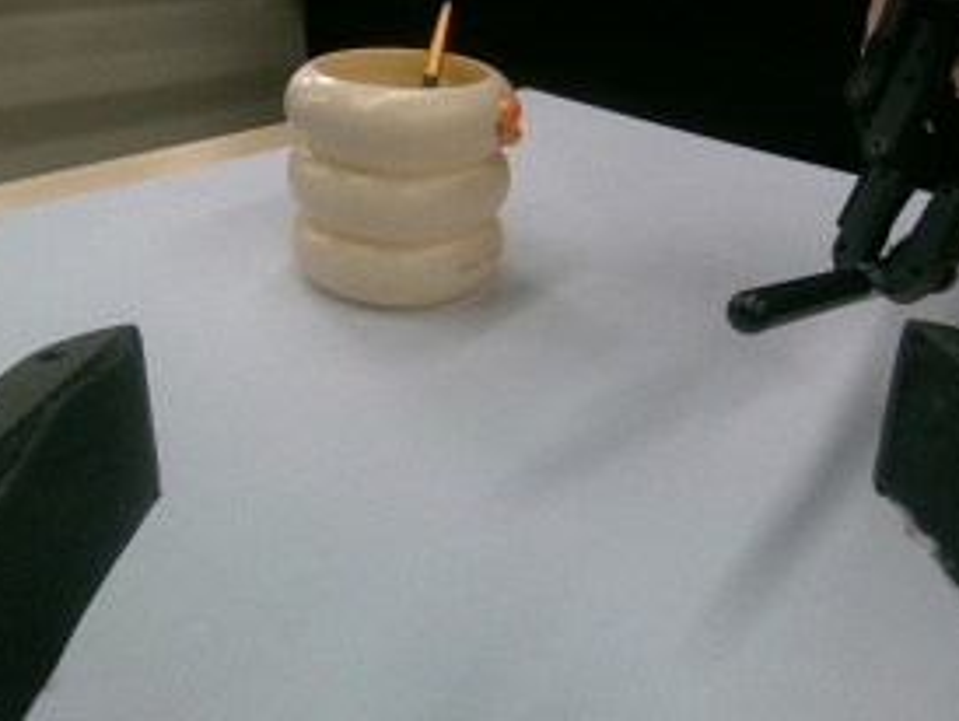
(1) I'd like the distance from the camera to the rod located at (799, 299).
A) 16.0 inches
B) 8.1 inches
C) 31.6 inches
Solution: B)
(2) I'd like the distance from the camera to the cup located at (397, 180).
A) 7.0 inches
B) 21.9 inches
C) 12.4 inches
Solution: C)
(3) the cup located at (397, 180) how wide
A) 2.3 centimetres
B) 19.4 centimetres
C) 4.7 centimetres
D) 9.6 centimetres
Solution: D)
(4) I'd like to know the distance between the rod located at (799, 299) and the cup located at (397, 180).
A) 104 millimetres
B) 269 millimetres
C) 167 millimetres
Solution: C)
